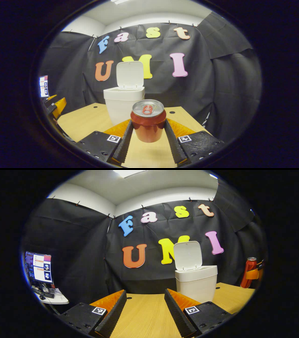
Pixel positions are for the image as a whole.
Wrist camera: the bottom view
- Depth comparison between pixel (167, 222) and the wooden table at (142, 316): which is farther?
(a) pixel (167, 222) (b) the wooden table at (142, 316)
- a
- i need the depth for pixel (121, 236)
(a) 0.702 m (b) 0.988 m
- b
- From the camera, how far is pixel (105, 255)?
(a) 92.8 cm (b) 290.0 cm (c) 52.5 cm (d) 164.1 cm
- a
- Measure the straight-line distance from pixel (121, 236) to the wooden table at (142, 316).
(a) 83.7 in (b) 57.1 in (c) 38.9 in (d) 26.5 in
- c
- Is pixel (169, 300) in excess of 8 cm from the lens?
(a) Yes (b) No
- a
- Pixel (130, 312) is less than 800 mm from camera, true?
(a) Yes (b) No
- a
